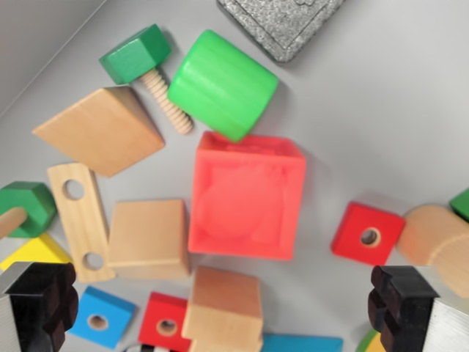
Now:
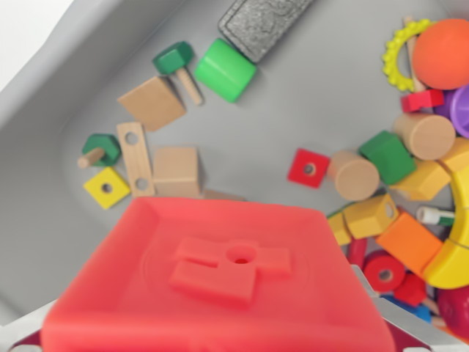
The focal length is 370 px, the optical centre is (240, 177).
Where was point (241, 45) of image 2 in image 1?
[258, 31]
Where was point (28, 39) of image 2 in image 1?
out of view
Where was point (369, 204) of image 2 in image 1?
out of view
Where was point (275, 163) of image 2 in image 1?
[312, 226]
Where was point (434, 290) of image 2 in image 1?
out of view
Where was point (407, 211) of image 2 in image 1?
out of view
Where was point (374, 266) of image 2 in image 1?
out of view
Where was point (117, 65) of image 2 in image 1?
[40, 68]
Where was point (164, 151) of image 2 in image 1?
[128, 210]
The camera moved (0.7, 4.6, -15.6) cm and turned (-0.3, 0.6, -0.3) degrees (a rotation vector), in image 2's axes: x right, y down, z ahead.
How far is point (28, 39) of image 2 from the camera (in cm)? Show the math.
In image 1: out of view, so can't triangulate
Estimated depth ≈ 36.3 cm
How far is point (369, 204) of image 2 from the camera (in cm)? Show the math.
In image 1: out of view, so can't triangulate
Estimated depth ≈ 39.3 cm
